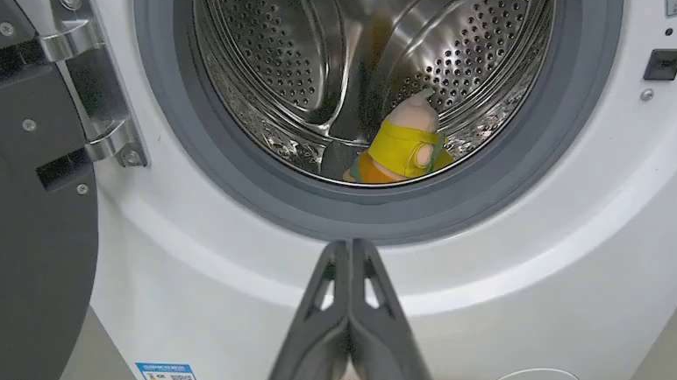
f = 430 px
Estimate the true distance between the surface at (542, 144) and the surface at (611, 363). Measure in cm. About 30.1 cm apart.
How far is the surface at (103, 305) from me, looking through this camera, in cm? About 46.4 cm from the camera.
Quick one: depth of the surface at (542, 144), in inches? 13.3 in.
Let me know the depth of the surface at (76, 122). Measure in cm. That's 31.3 cm.
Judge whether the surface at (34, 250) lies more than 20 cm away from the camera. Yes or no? Yes
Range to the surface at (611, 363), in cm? 45.3 cm, roughly.
